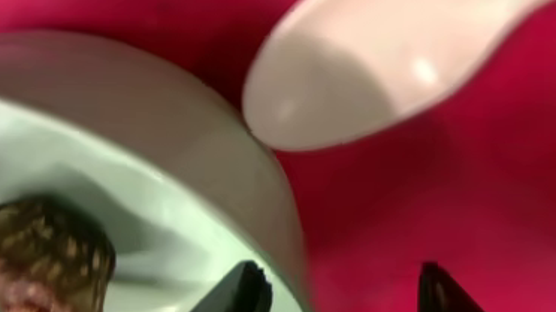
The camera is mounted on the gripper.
Q: For horizontal centring in the photo, must the white spoon @ (462, 17) travel left or right? Answer in JSON.
A: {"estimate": "left"}
Q: Direction check: does moving the pale bowl @ (150, 129) to the white spoon @ (462, 17) mean going left or right in the image? Answer in JSON.
A: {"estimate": "right"}
Q: The pale bowl @ (150, 129) remains still. In the picture, must the white spoon @ (462, 17) travel down or up to get to it? Answer in JSON.
A: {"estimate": "down"}
Q: Would moving the gripper ahead by 4 cm leave its fingertips short of the white spoon @ (462, 17)? Answer in JSON.
A: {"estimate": false}
